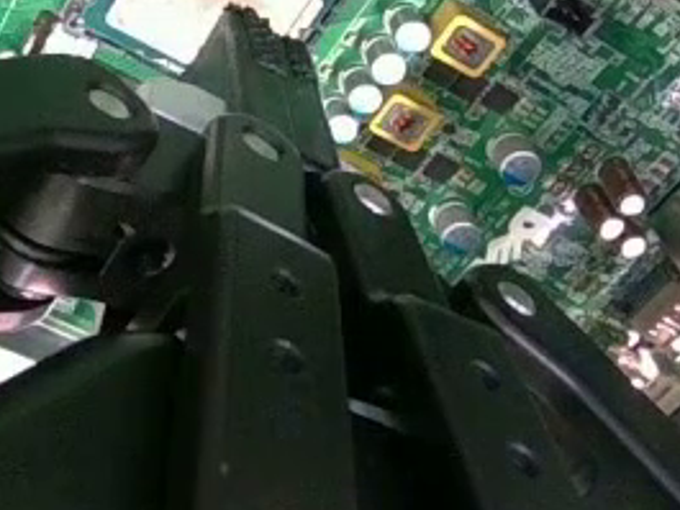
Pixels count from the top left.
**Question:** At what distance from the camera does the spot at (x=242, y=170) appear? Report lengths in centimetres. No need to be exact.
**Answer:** Roughly 11 centimetres

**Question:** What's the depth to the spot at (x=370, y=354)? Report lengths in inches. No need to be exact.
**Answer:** Roughly 4 inches

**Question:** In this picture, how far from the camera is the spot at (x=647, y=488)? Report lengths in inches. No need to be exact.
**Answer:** Roughly 4 inches

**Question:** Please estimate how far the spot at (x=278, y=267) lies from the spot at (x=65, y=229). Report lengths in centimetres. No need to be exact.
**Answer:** Roughly 3 centimetres

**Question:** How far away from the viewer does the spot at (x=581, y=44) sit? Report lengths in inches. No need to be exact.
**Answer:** Roughly 8 inches

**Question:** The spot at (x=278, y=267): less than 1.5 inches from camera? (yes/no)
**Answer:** No

